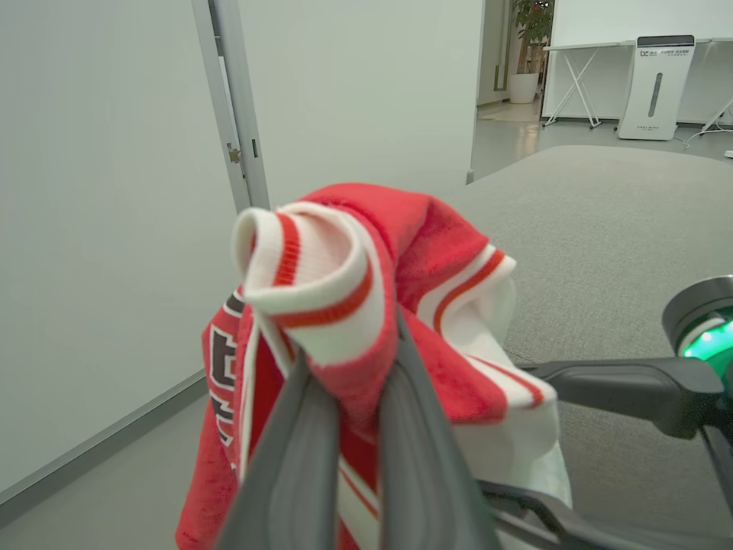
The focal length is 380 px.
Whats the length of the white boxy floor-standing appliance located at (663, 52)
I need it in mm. 717 mm
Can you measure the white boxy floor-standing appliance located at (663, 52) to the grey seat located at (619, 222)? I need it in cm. 303.2 cm
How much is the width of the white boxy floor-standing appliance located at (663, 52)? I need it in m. 0.345 m
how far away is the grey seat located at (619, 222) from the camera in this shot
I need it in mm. 563 mm
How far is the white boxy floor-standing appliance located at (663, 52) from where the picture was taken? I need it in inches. 99.3 in
